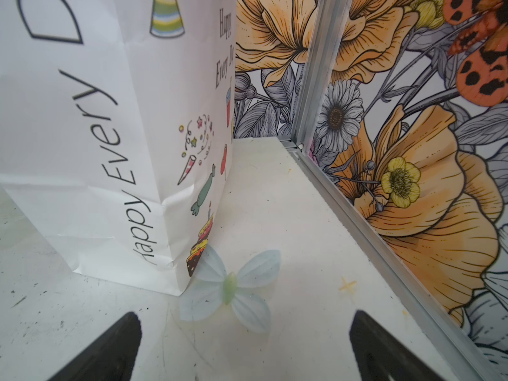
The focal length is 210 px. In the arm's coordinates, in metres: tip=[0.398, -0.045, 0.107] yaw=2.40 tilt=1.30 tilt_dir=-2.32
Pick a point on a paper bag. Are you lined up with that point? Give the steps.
Paper bag: at (61, 132)
Spot straight below the gripper: (234, 379)
Error right in the picture ≈ -0.094 m
Error up in the picture ≈ 0.066 m
Picture right, in the arm's axes = (cos(yaw), sin(yaw)) = (cos(2.40), sin(2.40)) = (-0.737, 0.675)
Picture up, in the arm's axes = (-sin(yaw), cos(yaw)) = (-0.675, -0.737)
Move = error right * picture right + error up * picture up = -0.094 * (-0.737, 0.675) + 0.066 * (-0.675, -0.737) = (0.025, -0.112) m
Goal = tip + move = (0.398, -0.045) + (0.025, -0.112) = (0.423, -0.157) m
Length of the move = sqrt(0.025^2 + (-0.112)^2) = 0.115 m
Lined up (within 0.02 m)? 0.115 >= 0.02, so no
